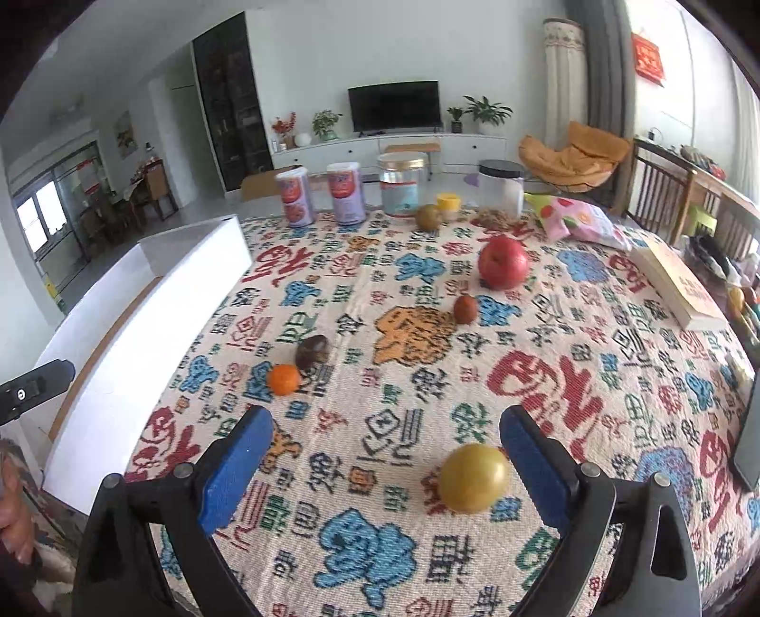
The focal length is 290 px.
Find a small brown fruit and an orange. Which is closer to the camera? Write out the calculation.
Small brown fruit: at (464, 309), depth ≈ 30.8 cm
Orange: at (284, 378), depth ≈ 26.6 cm
Compare the depths: 26.6 < 30.8
Closer: orange
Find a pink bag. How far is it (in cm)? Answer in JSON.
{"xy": [575, 221], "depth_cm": 40.9}
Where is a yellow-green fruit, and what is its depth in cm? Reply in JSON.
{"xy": [473, 477], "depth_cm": 16.4}
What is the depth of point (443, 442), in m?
0.23
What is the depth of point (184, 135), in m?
2.89
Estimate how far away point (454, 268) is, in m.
0.40
